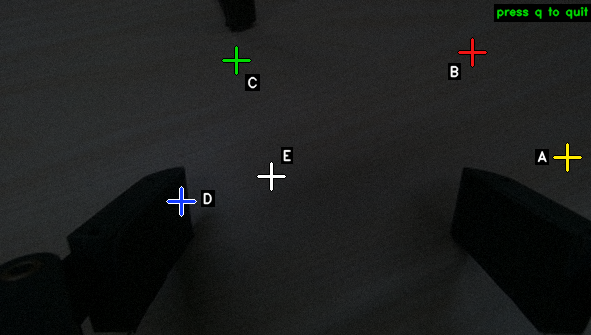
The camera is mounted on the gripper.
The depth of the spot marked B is 0.156 m.
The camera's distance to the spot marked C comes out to 0.147 m.
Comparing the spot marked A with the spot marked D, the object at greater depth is the spot marked A.
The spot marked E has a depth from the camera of 0.120 m.
